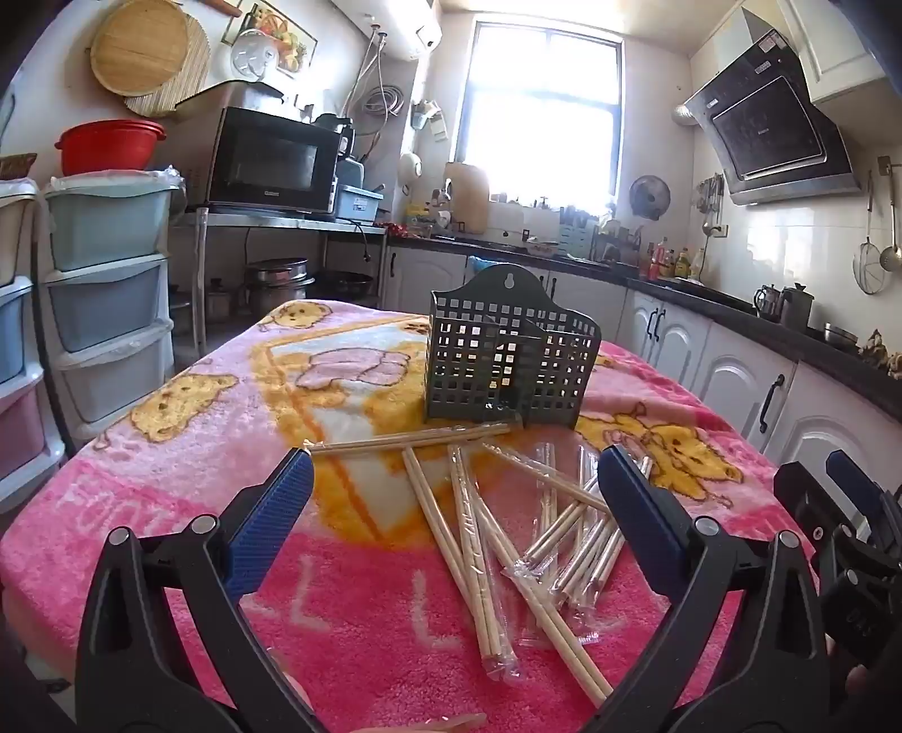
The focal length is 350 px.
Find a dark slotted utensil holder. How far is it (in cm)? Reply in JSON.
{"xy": [505, 352], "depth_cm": 34.0}
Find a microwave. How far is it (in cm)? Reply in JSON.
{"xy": [236, 156], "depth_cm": 62.8}
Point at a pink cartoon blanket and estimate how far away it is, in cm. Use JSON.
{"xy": [361, 606], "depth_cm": 14.6}
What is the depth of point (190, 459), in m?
0.218
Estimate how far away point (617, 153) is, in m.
1.875
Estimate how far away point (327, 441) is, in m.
0.289
